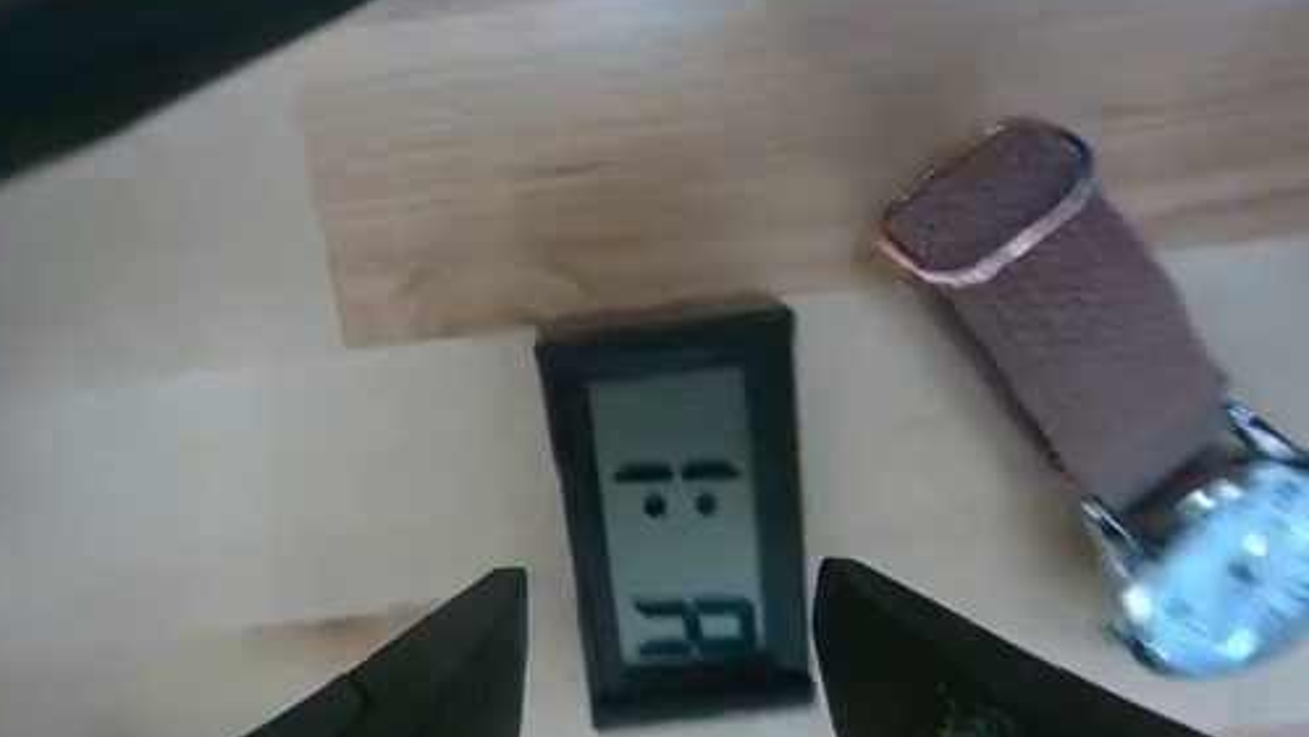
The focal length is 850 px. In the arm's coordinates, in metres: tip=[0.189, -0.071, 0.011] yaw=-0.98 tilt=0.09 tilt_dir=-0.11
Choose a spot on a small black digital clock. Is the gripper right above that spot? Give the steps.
Small black digital clock: pixel (675, 544)
Spot straight below the gripper: (667, 551)
Gap right in the image ≈ 0.001 m
Gap up in the image ≈ 0.001 m
Image right, in the arm's axes = (cos(yaw), sin(yaw)) = (cos(-0.98), sin(-0.98)) = (0.557, -0.830)
Image up, in the arm's axes = (-sin(yaw), cos(yaw)) = (0.830, 0.557)
Move = gap right × image right + gap up × image up = 0.001 × (0.557, -0.830) + 0.001 × (0.830, 0.557) = (0.001, 0.000) m
New position = tip + move = (0.189, -0.071) + (0.001, 0.000) = (0.190, -0.071) m
Length of the move = √(0.001² + 0.000²) = 0.001 m
Lined up (within 0.02 m)? 0.001 < 0.02, so yes
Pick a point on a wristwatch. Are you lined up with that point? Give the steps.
Wristwatch: pixel (1158, 439)
Spot straight below the gripper: (667, 551)
Gap right in the image ≈ 0.067 m
Gap up in the image ≈ 0.017 m
Image right, in the arm's axes = (cos(yaw), sin(yaw)) = (cos(-0.98), sin(-0.98)) = (0.557, -0.830)
Image up, in the arm's axes = (-sin(yaw), cos(yaw)) = (0.830, 0.557)
Move = gap right × image right + gap up × image up = 0.067 × (0.557, -0.830) + 0.017 × (0.830, 0.557) = (0.051, -0.046) m
New position = tip + move = (0.189, -0.071) + (0.051, -0.046) = (0.240, -0.117) m
Length of the move = √(0.051² + (-0.046)²) = 0.069 m
Lined up (within 0.02 m)? 0.069 ≥ 0.02, so no
